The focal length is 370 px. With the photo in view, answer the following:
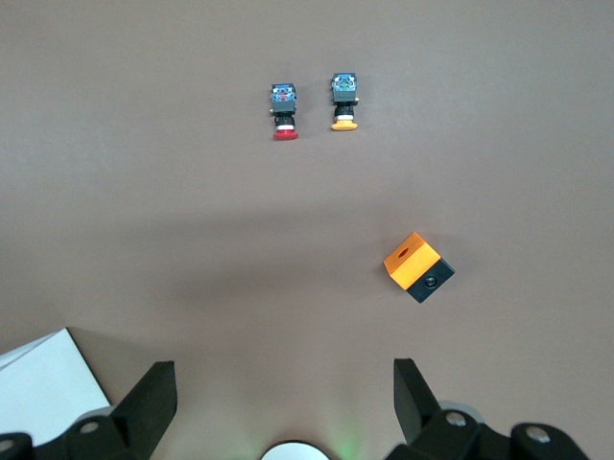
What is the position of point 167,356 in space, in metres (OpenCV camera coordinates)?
(-0.262, 0.232, 0.683)

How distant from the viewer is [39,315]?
26.74 inches

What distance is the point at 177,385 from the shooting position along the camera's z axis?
696 mm

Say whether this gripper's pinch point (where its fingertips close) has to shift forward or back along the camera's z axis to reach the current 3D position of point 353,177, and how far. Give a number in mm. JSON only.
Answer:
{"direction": "forward", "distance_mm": 428}

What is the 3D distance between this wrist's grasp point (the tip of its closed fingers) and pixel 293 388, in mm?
569

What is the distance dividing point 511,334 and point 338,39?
22.13 inches

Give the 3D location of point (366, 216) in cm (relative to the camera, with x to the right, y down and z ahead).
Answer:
(9.4, -2.5, 60.4)

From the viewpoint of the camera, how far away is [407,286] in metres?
0.546

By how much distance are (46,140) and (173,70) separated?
246 millimetres

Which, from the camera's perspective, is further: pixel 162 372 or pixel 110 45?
pixel 110 45

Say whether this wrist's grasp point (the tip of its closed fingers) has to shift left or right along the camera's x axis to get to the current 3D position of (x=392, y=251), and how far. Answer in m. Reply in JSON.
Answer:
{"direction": "right", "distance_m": 0.149}

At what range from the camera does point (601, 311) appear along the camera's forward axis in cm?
61.6

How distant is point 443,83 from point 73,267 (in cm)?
69.1

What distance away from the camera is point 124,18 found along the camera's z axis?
1.830ft

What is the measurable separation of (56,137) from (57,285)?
0.857ft

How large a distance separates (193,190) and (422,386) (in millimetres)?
551

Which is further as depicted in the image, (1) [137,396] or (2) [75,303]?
(2) [75,303]

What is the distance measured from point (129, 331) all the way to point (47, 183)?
293 mm

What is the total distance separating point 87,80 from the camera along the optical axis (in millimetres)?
581

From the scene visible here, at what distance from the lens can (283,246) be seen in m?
0.624

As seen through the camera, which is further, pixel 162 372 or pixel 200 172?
pixel 200 172

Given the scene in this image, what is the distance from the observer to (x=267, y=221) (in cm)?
61.6

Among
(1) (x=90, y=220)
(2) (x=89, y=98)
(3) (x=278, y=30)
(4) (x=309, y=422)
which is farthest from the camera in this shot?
(4) (x=309, y=422)

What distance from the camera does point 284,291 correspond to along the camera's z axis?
0.642 meters

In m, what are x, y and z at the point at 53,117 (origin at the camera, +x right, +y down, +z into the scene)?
(-0.416, -0.186, 0.597)

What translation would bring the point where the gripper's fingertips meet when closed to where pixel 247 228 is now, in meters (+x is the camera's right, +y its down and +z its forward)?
(-0.091, -0.065, 0.456)

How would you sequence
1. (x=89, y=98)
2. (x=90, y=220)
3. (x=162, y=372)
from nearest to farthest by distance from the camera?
(x=162, y=372) < (x=89, y=98) < (x=90, y=220)
